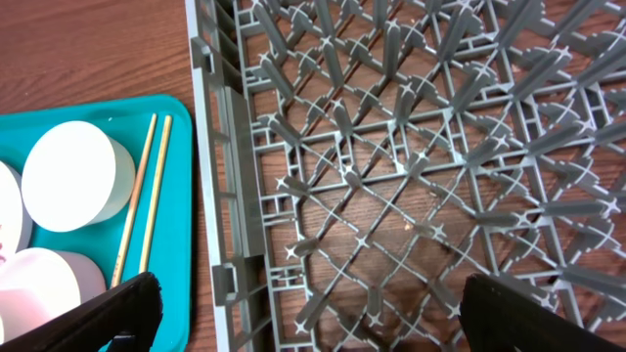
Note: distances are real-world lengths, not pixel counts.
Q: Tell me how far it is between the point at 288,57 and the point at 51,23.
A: Around 36.1 centimetres.
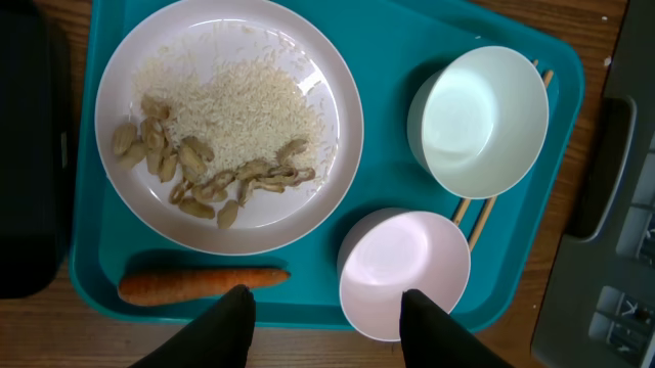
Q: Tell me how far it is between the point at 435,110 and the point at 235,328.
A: Around 26.1 centimetres.
